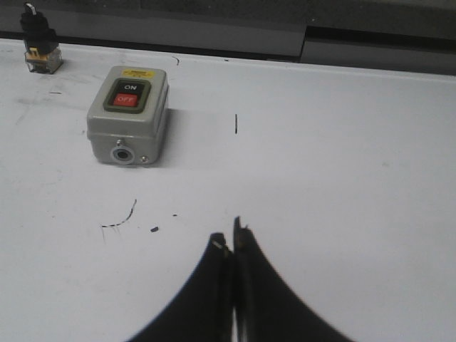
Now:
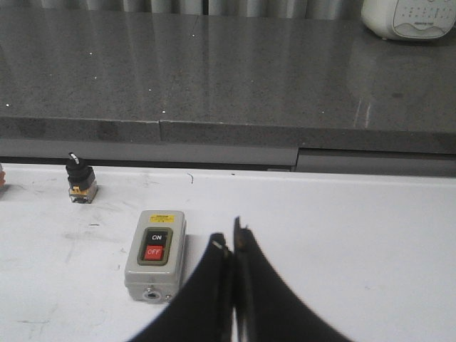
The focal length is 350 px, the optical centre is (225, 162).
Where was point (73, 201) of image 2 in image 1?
[31, 70]
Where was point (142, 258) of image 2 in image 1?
[111, 104]
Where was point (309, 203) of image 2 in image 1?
[315, 90]
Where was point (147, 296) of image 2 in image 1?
[116, 155]
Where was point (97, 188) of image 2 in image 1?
[62, 61]
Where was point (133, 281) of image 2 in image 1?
[98, 130]
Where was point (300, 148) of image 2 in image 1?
[308, 28]
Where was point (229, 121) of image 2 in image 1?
out of view
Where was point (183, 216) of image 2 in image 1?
[165, 76]
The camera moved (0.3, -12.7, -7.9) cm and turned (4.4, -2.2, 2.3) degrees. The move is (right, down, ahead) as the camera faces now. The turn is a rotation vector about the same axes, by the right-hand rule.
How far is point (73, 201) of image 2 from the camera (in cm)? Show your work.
In image 1: (31, 70)
Lens distortion: small
With the camera's turn undone = (31, 70) rotated by (-4.4, 2.2, -2.3) degrees = (48, 107)
Shift in y = 107 - 201 = -94 px
Pixels from centre = 107 - 162 = -55 px
Depth = (focal length * move down - pixels from centre * move ahead) / shift = (350 * (-12.7) - (-55) * (-7.9)) / (-94) = (-4445 - 434.5) / (-94) = -4879.5 / (-94) = 51.9 cm
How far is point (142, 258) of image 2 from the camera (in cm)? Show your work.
In image 1: (111, 104)
Lens distortion: small
With the camera's turn undone = (111, 104) rotated by (-4.4, 2.2, -2.3) degrees = (125, 136)
Shift in y = 136 - 258 = -122 px
Pixels from centre = 136 - 162 = -26 px
Depth = (focal length * move down - pixels from centre * move ahead) / shift = (350 * (-12.7) - (-26) * (-7.9)) / (-122) = (-4445 - 205.4) / (-122) = -4650.4 / (-122) = 38.1 cm
